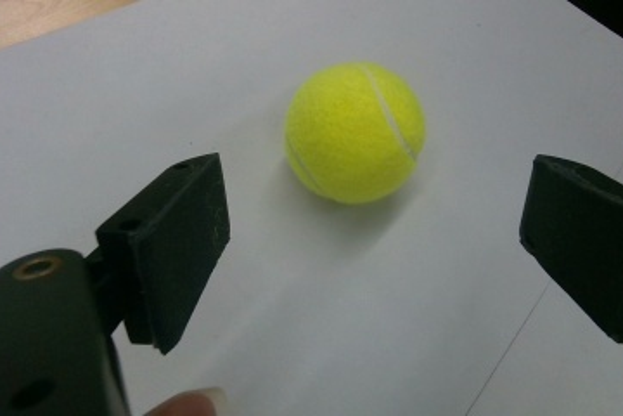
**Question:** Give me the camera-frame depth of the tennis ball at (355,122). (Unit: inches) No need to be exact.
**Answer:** 6 inches

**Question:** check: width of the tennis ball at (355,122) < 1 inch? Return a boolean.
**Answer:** false

